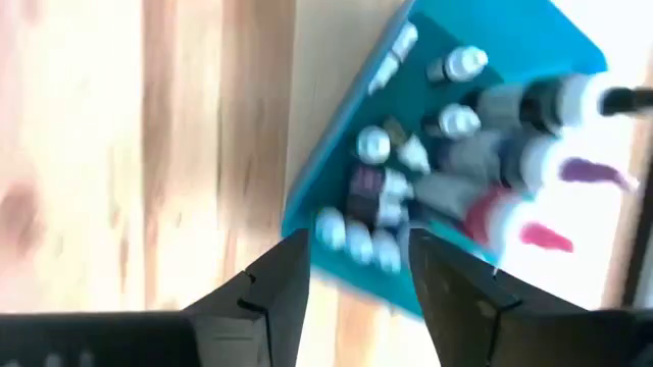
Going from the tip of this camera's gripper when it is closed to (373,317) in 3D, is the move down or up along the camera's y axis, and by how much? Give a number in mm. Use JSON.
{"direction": "down", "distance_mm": 80}

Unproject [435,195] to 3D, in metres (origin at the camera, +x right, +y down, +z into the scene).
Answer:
(0.061, 0.006, 0.197)

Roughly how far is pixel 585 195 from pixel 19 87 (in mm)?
389

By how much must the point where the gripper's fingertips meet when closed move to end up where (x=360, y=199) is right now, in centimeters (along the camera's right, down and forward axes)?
(0.6, -0.9, 9.4)

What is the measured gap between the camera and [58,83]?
0.569 ft

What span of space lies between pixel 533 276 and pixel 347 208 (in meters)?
0.181

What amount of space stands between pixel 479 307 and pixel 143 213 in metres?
0.191

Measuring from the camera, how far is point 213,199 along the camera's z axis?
202mm

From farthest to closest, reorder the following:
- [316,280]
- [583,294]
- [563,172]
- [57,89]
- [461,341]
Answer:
[583,294] > [316,280] > [57,89] > [563,172] > [461,341]

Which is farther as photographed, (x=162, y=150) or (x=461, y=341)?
(x=162, y=150)

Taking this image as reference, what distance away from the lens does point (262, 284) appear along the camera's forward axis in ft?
0.222

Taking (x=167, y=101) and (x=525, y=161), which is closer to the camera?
(x=525, y=161)

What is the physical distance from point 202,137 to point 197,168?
0.063 feet

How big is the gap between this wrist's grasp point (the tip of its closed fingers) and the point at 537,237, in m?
0.082

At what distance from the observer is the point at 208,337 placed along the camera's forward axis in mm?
38

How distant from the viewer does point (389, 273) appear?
19.1cm

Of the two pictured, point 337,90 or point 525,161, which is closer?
point 525,161

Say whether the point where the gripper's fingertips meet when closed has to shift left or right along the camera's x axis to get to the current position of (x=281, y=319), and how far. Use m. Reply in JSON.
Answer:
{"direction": "left", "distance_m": 0.021}

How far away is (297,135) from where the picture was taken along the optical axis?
0.208 m

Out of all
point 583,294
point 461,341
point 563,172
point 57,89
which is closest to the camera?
point 461,341

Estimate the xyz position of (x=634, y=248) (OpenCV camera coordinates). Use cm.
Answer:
(26.9, 5.7, 29.4)

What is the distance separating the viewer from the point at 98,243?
0.191 m

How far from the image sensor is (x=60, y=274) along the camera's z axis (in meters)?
0.189

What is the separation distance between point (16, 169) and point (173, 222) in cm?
8.3

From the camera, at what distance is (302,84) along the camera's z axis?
20.4 cm

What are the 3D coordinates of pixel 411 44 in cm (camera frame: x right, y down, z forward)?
(4.6, -8.2, 19.3)

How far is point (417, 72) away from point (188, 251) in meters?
0.185
